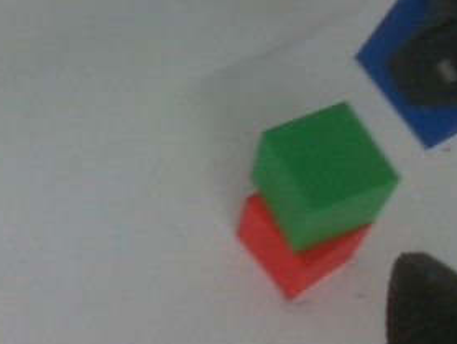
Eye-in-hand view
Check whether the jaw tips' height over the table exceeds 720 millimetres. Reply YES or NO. NO.
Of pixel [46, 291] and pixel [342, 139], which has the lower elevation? It's pixel [46, 291].
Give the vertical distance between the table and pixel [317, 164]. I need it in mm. It's 108 millimetres up.
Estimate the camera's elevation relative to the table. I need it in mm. The camera is at 428 millimetres.
